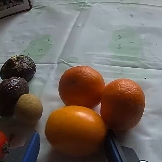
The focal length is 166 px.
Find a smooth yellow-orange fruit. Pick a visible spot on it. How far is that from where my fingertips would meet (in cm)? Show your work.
Where the fingertips would meet: pixel (73, 137), depth ~ 12.9 cm
Smooth yellow-orange fruit: pixel (75, 129), depth ~ 10.3 cm
Ahead = object depth - fingertip depth = 10.3 - 12.9 = -2.6 cm
Right of the fingertips ~ 0.1 cm
Down from the fingertips ~ -1.3 cm
Straight-line distance = sqrt(ahead**2 + right**2 + down**2) = sqrt((-2.6)**2 + 0.1**2 + (-1.3)**2) = 2.9 cm
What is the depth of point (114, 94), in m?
0.11
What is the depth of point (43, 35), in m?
0.25
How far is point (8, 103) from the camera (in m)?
0.14
